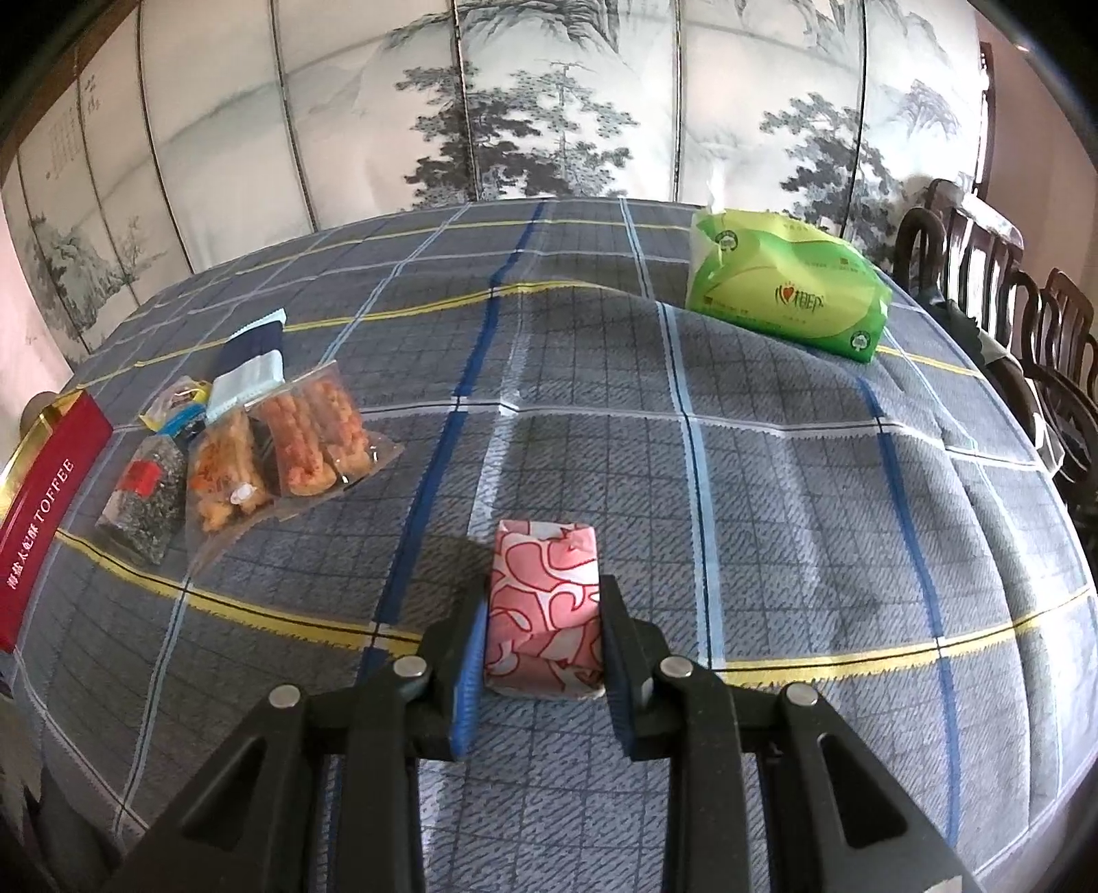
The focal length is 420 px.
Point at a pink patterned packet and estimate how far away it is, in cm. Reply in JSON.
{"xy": [546, 605], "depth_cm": 10.3}
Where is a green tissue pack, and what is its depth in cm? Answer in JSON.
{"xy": [790, 292], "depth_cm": 19.8}
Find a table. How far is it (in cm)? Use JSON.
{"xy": [790, 481], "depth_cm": 15.2}
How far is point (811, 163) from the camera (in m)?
0.678
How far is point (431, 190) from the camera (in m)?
0.840
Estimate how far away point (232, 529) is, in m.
0.145
